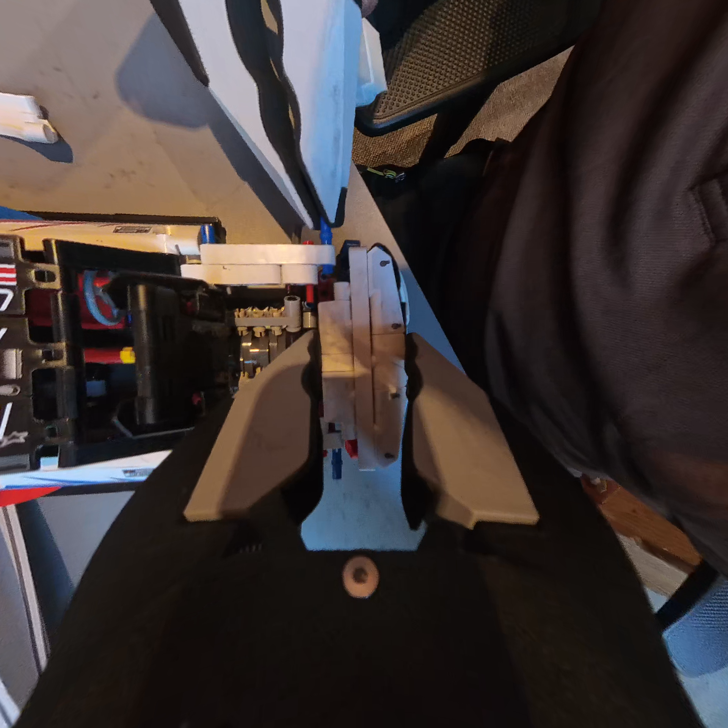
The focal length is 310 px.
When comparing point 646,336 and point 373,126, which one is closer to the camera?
point 646,336

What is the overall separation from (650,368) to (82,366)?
246 mm

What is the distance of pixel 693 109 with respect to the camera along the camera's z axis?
0.127 metres

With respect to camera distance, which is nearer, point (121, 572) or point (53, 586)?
point (121, 572)

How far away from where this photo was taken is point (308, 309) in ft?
0.480

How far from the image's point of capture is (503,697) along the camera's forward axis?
39 mm

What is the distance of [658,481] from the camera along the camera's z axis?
0.561ft

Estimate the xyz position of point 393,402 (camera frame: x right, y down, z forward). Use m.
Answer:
(0.013, 0.017, 0.140)

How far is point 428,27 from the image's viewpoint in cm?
19.3

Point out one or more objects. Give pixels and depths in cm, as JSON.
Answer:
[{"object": "table", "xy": [98, 98], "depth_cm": 15.6}, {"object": "beam", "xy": [268, 256], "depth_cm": 13.0}, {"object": "white sub-assembly", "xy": [366, 394], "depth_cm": 13.9}, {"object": "pin", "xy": [325, 236], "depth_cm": 13.9}, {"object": "chair", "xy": [453, 59], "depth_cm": 19.8}]

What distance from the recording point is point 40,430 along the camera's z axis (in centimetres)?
9.8

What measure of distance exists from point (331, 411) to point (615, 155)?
0.612 ft

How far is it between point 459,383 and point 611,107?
16.9 cm

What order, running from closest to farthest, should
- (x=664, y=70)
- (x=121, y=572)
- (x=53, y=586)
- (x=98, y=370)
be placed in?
(x=121, y=572)
(x=98, y=370)
(x=664, y=70)
(x=53, y=586)

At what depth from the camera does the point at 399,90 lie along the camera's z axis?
195 mm

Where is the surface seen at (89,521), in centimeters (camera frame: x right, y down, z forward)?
(-14.4, 8.3, 16.1)

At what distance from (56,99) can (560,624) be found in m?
0.271

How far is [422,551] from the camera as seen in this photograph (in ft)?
0.183
